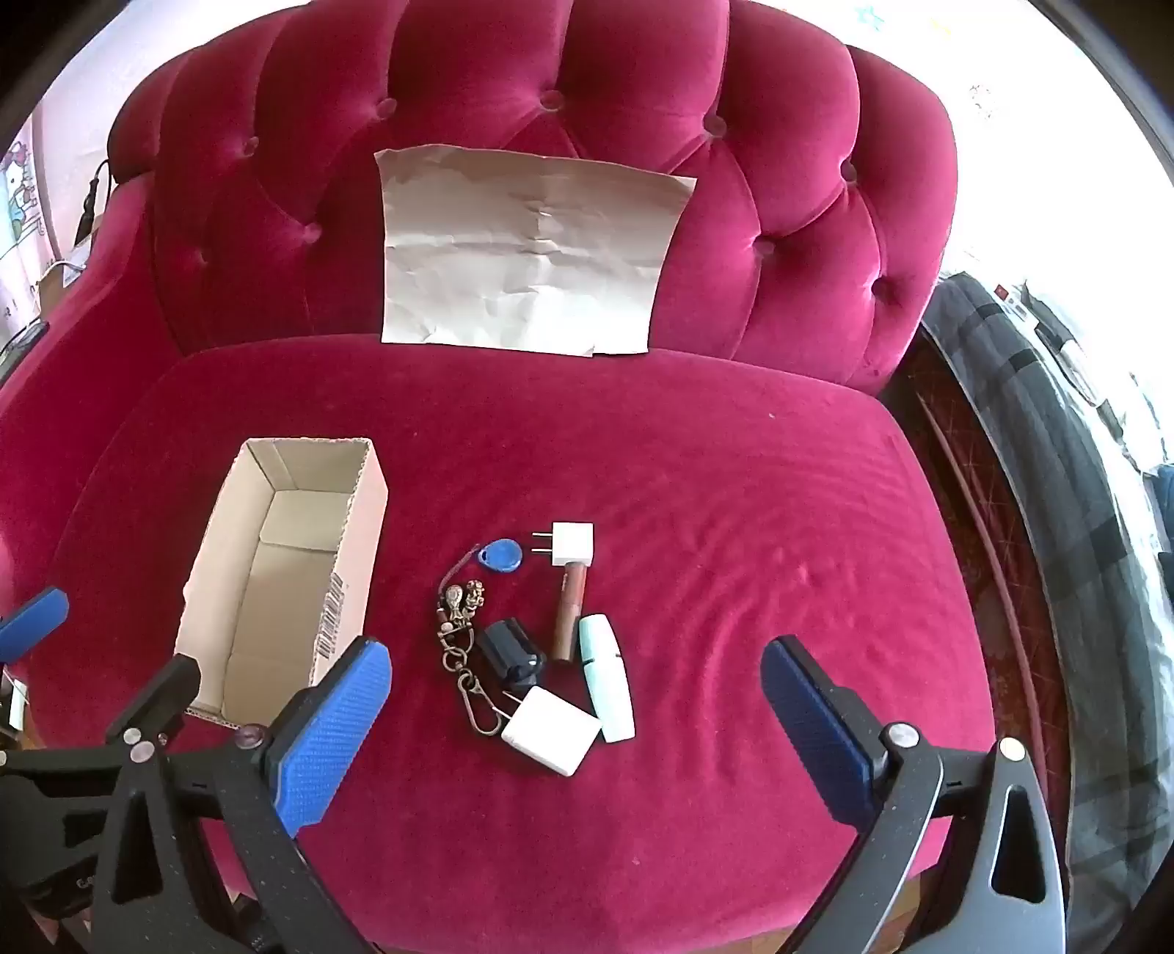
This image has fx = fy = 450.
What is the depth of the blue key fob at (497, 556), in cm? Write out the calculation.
Actual span ≈ 3.6 cm
Endpoints: (476, 556), (523, 556)
Apparent span = 523 - 476 = 47 px
Distance = focal length * actual span / apparent span = 450 * 3.6 / 47 = 34.5 cm
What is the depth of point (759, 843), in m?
0.239
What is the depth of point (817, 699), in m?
0.078
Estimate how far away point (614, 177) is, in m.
0.332
